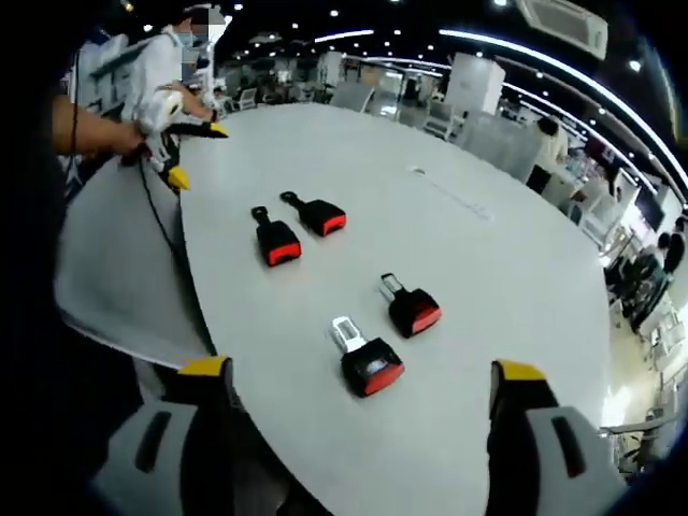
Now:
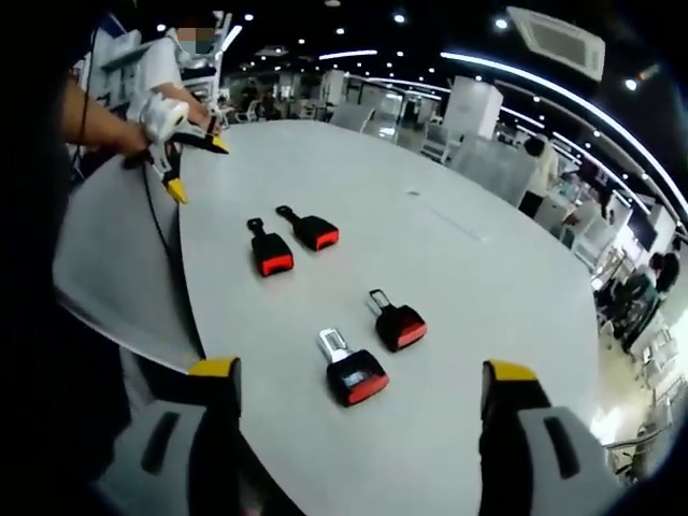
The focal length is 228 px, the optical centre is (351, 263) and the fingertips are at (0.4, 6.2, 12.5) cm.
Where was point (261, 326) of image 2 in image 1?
[270, 318]
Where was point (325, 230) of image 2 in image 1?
[332, 214]
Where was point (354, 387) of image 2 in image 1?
[369, 378]
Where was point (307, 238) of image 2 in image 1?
[314, 223]
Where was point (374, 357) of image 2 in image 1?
[389, 345]
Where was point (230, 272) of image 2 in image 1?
[236, 264]
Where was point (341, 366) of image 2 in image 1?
[356, 355]
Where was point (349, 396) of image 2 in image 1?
[365, 386]
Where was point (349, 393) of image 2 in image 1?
[365, 384]
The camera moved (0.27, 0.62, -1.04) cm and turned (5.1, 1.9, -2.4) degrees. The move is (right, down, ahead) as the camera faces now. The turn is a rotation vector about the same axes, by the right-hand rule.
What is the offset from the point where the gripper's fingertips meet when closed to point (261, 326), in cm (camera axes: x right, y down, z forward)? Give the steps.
In image 1: (270, 318)
Lens distortion: too large to triangulate
Estimated depth ≈ 24.0 cm
Right of the camera ≈ -10.3 cm
Down from the camera ≈ 7.2 cm
From the fingertips = (right, down, depth) − fingertips = (-10.3, 7.2, 24.0) − (0.4, 6.2, 12.5) = (-10.7, 1.0, 11.5) cm
Would the fingertips close on that exact spot? no
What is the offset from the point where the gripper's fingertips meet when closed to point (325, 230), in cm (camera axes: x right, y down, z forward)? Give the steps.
In image 1: (332, 214)
Lens distortion: small
Without the rotation = (332, 214) rotated by (-5.1, -1.9, 2.4) degrees = (326, 234)
Parallax in y = 234 − 230 = 4 px, too small to triangulate
Estimated depth ≈ 35.3 cm
Right of the camera = (x − centre x) × depth / focal length = (325 − 351) × 35.3 / 228 = -4.0 cm
Down from the camera = (y − centre y) × depth / focal length = (230 − 263) × 35.3 / 228 = -5.1 cm
From the fingertips = (right, down, depth) − fingertips = (-4.0, -5.1, 35.3) − (0.4, 6.2, 12.5) = (-4.4, -11.3, 22.8) cm
Would the fingertips close on that exact spot? no
